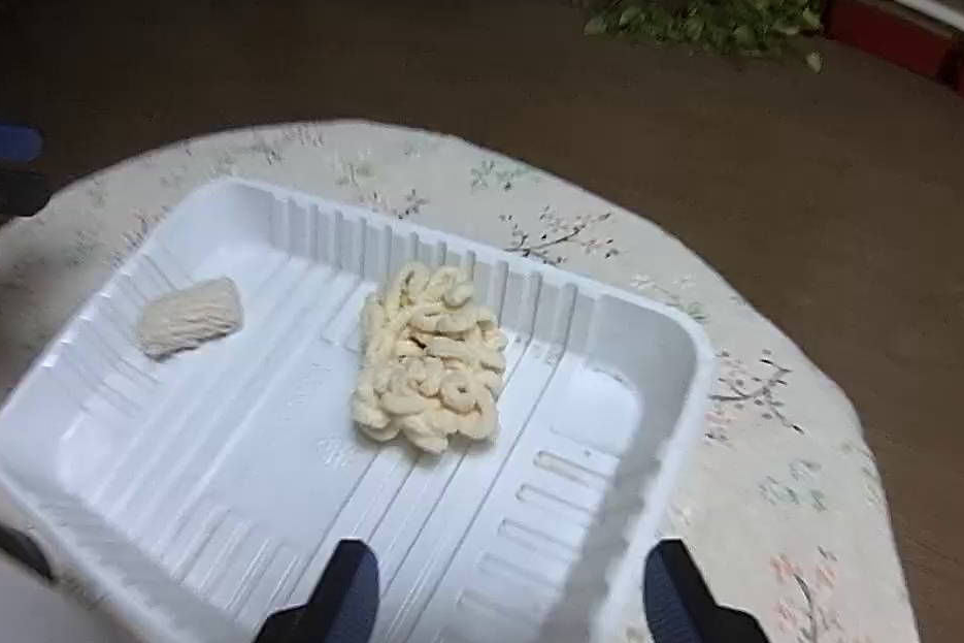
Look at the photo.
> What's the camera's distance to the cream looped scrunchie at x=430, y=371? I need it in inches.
8.7
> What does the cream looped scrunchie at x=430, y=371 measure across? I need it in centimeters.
5.6
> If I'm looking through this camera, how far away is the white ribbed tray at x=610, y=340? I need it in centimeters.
25.3
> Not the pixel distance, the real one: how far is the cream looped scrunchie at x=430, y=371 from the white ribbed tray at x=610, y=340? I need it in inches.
3.0
